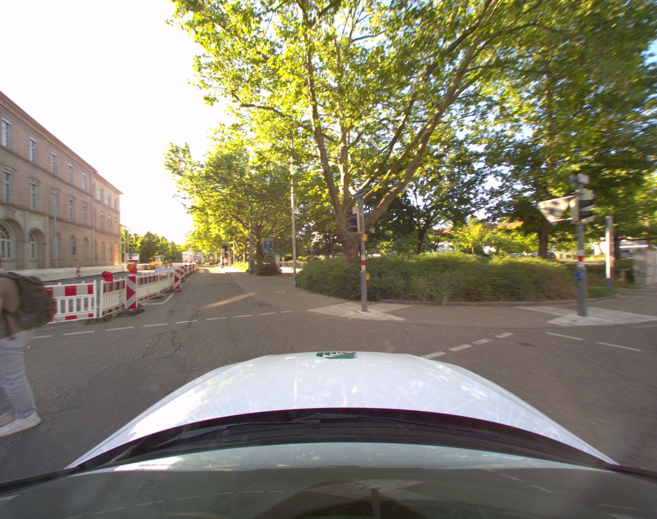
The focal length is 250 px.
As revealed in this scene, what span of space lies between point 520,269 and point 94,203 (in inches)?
1858

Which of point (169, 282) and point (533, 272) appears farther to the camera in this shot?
point (169, 282)

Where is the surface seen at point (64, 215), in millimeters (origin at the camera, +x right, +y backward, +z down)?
(-28340, -25881, -4392)

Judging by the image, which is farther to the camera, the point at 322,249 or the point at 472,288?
the point at 322,249

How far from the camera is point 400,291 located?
27.1ft

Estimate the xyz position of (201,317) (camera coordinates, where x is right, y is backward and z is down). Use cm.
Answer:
(-373, -697, 167)

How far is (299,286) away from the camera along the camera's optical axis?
44.0 ft

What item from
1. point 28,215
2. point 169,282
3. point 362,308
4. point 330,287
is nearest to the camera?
point 362,308

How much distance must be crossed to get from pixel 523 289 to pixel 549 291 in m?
1.15

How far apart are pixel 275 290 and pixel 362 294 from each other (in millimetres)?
5719

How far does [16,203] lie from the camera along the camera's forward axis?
1938cm

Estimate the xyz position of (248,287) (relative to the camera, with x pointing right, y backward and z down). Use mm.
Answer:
(-4957, -14424, 1708)

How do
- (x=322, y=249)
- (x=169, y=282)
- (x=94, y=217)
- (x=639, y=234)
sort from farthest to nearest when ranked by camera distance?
(x=322, y=249) → (x=94, y=217) → (x=639, y=234) → (x=169, y=282)

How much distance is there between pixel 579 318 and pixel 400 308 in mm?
4182

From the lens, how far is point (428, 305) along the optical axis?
7645 millimetres

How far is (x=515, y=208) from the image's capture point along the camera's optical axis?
538 inches

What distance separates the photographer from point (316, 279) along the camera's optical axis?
1108cm

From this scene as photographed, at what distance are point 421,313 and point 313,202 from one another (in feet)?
18.6

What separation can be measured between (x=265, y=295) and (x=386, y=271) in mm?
5556

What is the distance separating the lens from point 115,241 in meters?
41.3

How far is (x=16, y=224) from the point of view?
19513mm

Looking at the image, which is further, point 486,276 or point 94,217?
point 94,217

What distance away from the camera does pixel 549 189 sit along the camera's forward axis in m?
9.14
